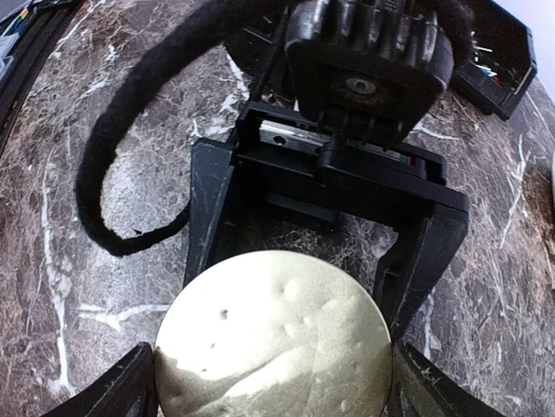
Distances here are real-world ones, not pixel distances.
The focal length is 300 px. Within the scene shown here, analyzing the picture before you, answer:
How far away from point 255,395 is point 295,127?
0.364 feet

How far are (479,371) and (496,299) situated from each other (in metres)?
0.058

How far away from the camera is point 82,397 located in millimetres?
55

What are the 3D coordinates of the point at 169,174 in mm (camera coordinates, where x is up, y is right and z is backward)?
(23, -72, -193)

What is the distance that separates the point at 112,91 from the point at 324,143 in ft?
0.644

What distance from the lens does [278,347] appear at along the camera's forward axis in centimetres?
9.0

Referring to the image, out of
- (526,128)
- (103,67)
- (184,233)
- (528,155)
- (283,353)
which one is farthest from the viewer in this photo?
(526,128)

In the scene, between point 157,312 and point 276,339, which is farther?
point 157,312

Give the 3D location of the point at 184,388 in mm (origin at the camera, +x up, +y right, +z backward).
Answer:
(-59, -30, -83)

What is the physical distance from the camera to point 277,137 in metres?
0.139

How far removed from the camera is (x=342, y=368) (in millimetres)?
88

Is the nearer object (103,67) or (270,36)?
(270,36)

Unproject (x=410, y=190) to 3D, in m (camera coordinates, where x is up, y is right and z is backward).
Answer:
(0.007, 0.054, -0.114)

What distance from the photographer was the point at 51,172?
18.1cm

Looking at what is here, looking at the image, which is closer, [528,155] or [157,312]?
[157,312]

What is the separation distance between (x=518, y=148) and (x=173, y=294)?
0.364 metres

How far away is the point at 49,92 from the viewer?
0.209 m

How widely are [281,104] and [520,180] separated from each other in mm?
253

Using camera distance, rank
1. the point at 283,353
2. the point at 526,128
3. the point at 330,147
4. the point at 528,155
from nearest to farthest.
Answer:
the point at 283,353 → the point at 330,147 → the point at 528,155 → the point at 526,128

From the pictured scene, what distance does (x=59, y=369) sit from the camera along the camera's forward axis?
0.434 ft

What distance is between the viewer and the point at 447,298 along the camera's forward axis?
0.183 metres

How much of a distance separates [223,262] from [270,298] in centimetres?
2.0

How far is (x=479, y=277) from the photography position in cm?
19.2
